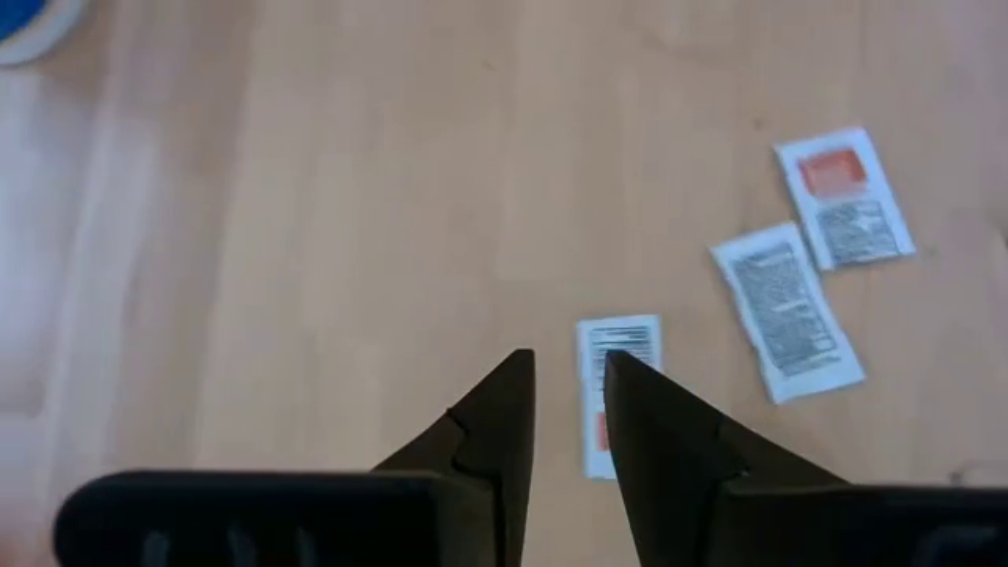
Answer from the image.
If the arm must stay on the far side of the white packet seen at column 621, row 333 from the small packet seen at column 810, row 364, which side of the white packet seen at column 621, row 333 should it be on, left or right? left
Suppose the small packet seen at column 810, row 364 and the white packet seen at column 621, row 333 trade spots. Would the small packet seen at column 810, row 364 then be the one farther left in the image? yes
